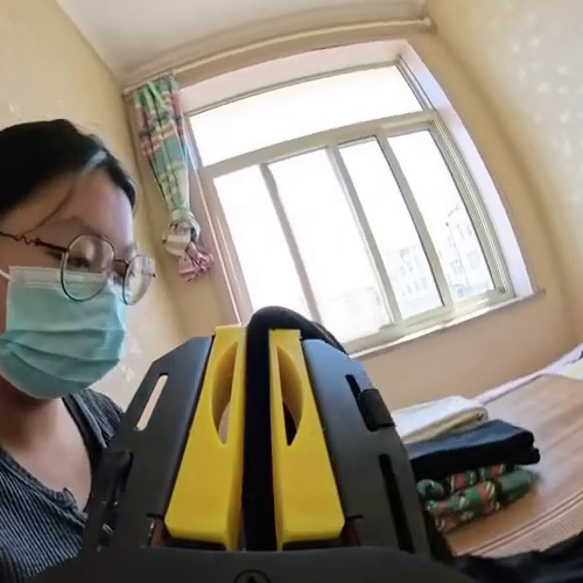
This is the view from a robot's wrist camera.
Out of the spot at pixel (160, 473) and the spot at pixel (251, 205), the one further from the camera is the spot at pixel (251, 205).
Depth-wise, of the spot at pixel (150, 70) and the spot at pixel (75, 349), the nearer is the spot at pixel (75, 349).
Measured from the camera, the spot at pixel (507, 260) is 1.97 metres away.
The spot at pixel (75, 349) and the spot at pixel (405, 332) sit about 1.88 metres from each other.
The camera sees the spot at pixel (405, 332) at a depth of 1.88 metres.
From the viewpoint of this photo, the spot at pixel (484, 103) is 1.97 metres away.
